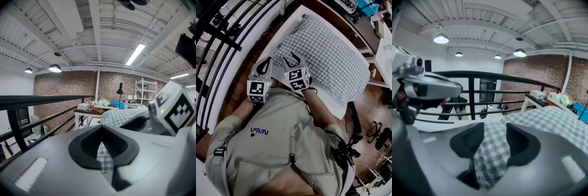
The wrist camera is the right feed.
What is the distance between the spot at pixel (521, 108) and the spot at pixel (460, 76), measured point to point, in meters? 0.973 m
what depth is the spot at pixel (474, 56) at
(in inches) 181.4 in
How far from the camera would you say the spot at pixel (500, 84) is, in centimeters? 664.5 cm
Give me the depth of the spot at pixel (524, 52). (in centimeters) 168.0 cm
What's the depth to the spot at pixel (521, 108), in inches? 34.3 in
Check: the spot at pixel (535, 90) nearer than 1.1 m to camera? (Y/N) N
